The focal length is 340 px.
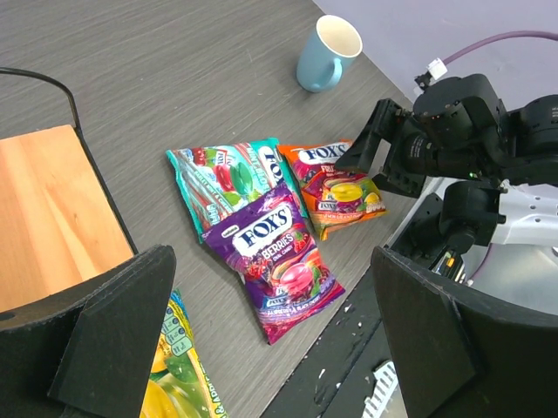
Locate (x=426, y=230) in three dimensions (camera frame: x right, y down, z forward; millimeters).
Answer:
(227, 30, 527)

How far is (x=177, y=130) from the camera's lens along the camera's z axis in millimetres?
482

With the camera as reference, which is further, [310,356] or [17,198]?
[310,356]

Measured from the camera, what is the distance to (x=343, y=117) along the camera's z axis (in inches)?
24.15

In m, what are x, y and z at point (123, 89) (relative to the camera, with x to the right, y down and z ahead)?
(-0.218, -0.169, 0.473)

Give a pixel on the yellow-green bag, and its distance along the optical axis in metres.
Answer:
[180, 383], 0.197 metres

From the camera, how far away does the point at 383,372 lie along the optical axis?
1.516 ft

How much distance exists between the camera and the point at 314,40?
0.52 metres

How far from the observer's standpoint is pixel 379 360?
1.531 ft

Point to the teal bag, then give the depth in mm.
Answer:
[232, 178], 452 mm

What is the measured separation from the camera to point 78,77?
455 millimetres

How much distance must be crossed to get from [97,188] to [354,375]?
0.38m

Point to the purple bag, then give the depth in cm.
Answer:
(275, 261), 41.9 cm

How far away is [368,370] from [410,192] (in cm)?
25.1

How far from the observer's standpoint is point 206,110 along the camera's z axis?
1.675 feet

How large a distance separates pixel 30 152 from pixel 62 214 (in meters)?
0.05

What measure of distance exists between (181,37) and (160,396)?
0.53 metres

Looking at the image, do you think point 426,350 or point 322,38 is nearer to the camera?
point 426,350

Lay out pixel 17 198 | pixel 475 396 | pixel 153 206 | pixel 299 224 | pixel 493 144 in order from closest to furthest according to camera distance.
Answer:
pixel 475 396 → pixel 17 198 → pixel 493 144 → pixel 153 206 → pixel 299 224

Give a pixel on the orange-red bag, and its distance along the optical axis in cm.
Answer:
(336, 183), 50.2 cm

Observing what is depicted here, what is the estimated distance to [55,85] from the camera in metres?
0.44
